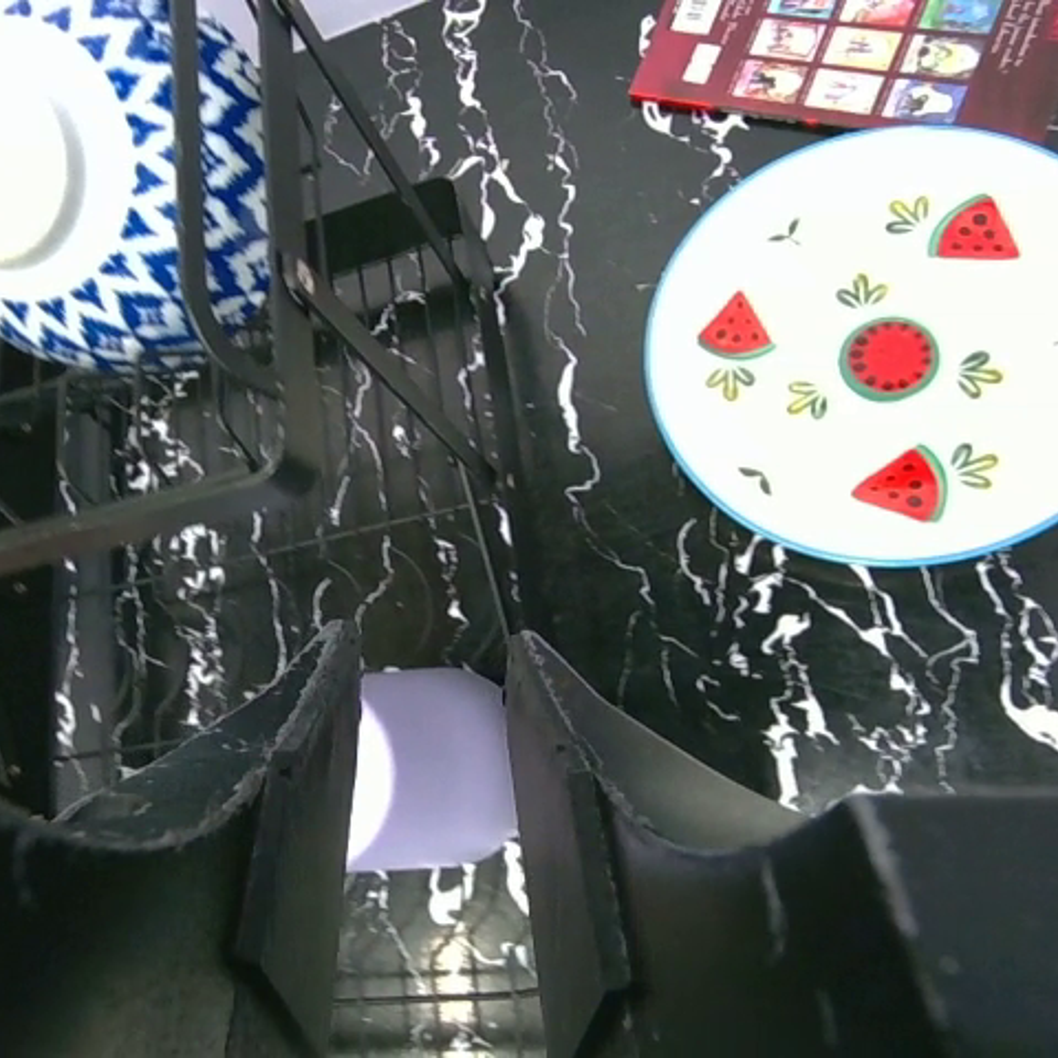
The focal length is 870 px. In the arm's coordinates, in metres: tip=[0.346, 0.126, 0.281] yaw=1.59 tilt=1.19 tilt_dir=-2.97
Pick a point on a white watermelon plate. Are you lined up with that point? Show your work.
White watermelon plate: at (891, 355)
Going straight down, the gripper lands at: (648, 741)
Offset right in the image ≈ 0.120 m
Offset up in the image ≈ 0.163 m
Image right, in the arm's axes = (cos(yaw), sin(yaw)) = (cos(1.59), sin(1.59)) = (-0.019, 1.000)
Image up, in the arm's axes = (-sin(yaw), cos(yaw)) = (-1.000, -0.019)
Move = offset right × image right + offset up × image up = 0.120 × (-0.019, 1.000) + 0.163 × (-1.000, -0.019) = (-0.165, 0.117) m
Target = tip + move = (0.346, 0.126) + (-0.165, 0.117) = (0.181, 0.243) m
Length of the move = √((-0.165)² + 0.117²) = 0.202 m
Lined up (within 0.02 m)? 0.202 ≥ 0.02, so no
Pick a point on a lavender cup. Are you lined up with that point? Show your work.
Lavender cup: at (428, 772)
Going straight down, the gripper lands at: (648, 741)
Offset right in the image ≈ -0.055 m
Offset up in the image ≈ -0.016 m
Image right, in the arm's axes = (cos(yaw), sin(yaw)) = (cos(1.59), sin(1.59)) = (-0.019, 1.000)
Image up, in the arm's axes = (-sin(yaw), cos(yaw)) = (-1.000, -0.019)
Move = offset right × image right + offset up × image up = -0.055 × (-0.019, 1.000) + (-0.016) × (-1.000, -0.019) = (0.017, -0.055) m
Target = tip + move = (0.346, 0.126) + (0.017, -0.055) = (0.363, 0.071) m
Length of the move = √(0.017² + (-0.055)²) = 0.058 m
Lined up (within 0.02 m)? 0.058 ≥ 0.02, so no
